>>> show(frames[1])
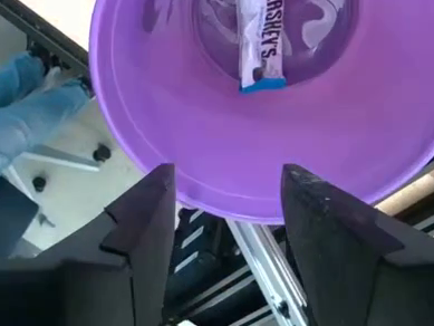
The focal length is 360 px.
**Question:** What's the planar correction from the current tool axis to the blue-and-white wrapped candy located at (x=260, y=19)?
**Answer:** I'd say 2.4 centimeters to the right and 3.7 centimeters up.

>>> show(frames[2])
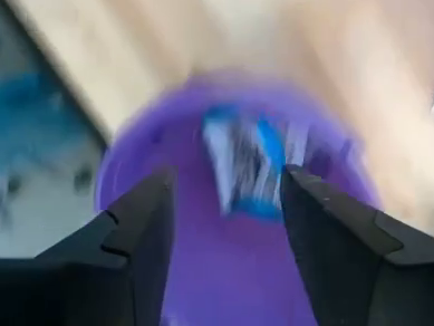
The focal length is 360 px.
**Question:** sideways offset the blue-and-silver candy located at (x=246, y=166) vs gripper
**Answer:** 2.0 centimeters to the right to line up with the blue-and-silver candy located at (x=246, y=166).

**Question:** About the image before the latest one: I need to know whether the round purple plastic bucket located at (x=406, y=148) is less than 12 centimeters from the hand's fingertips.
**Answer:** Yes.

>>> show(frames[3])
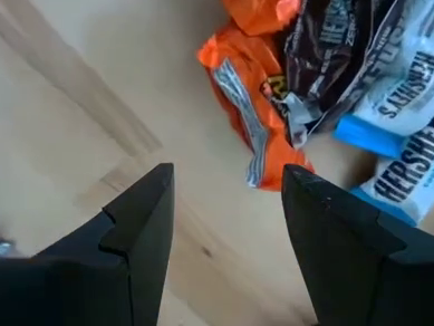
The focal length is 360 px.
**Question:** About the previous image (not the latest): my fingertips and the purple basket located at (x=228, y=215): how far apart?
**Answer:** Close to 17.1 centimeters.

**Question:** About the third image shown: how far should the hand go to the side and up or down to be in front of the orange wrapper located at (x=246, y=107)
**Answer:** 0.6 centimeters to the right and 1.1 centimeters up in the gripper's own frame.

